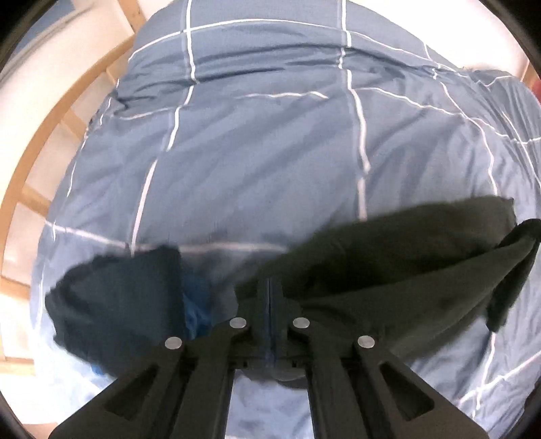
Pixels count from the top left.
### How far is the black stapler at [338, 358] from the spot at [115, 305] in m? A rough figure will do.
No black stapler in view.

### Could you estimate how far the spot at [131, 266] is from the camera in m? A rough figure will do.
0.16

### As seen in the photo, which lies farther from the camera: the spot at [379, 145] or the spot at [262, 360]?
spot at [379, 145]

